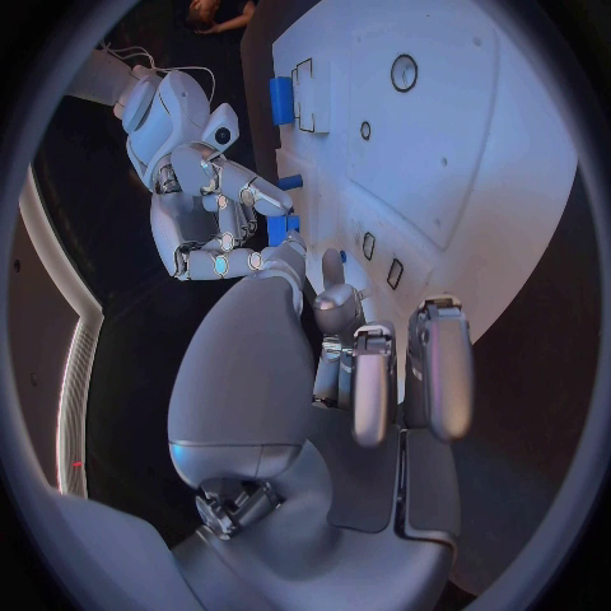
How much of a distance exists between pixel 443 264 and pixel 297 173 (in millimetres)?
231

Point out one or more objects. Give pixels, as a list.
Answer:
- blue block [280,101]

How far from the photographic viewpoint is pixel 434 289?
0.351 feet

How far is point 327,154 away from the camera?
0.572ft

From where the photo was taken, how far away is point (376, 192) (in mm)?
125

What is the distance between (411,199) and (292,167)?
21.9cm

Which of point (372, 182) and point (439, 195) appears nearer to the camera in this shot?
point (439, 195)

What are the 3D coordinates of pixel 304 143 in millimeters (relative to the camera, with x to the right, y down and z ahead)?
(-5, -186, 208)

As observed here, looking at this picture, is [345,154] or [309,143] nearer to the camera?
[345,154]

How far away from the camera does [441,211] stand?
8.1 centimetres

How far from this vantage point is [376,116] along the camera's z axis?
9.4 cm

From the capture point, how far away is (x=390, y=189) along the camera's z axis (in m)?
0.111

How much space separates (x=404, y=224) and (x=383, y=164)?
1.58 inches

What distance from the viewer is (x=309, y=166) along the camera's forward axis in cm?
20.7

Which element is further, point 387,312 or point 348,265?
point 348,265

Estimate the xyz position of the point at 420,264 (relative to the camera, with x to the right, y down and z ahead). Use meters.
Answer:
(0.082, -0.024, 0.110)

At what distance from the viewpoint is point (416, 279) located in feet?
0.383
